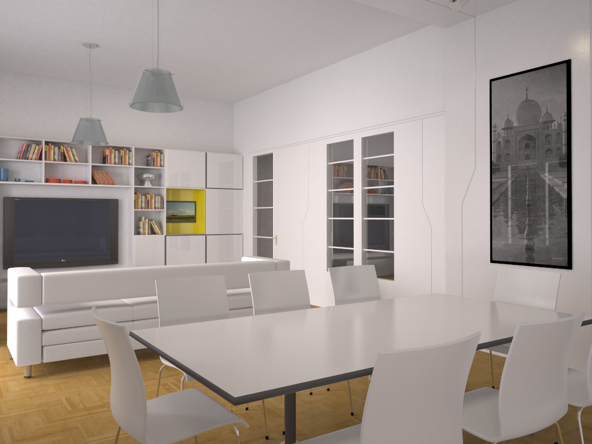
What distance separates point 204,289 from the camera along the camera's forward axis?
3.39 m

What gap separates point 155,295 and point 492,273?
10.5ft

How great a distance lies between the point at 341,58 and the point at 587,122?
11.9ft

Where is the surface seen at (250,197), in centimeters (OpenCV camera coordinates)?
(-82, -25, 928)

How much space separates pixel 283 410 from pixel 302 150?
527cm

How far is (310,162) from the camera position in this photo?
7.75m

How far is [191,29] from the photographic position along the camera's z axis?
5969 millimetres

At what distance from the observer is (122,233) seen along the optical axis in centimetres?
859

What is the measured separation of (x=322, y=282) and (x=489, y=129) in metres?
3.45

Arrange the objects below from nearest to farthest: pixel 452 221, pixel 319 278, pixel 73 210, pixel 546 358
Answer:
pixel 546 358
pixel 452 221
pixel 319 278
pixel 73 210

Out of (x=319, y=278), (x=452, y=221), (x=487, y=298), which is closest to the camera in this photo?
(x=487, y=298)

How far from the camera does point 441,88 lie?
5682 millimetres

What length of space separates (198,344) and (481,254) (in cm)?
350

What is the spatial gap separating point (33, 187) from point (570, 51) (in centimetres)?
731

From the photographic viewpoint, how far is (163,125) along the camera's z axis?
910 cm

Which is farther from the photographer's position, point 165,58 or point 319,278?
point 319,278

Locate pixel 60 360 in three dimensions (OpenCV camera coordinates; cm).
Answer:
(-197, 125, 428)

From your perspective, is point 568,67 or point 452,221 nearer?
point 568,67

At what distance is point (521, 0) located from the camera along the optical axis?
4.72m

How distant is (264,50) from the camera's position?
22.0ft

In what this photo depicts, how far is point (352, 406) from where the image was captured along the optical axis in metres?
3.42

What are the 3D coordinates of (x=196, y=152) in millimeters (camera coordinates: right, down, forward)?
(-1755, -1037, 9022)

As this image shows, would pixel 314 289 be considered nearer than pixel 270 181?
Yes
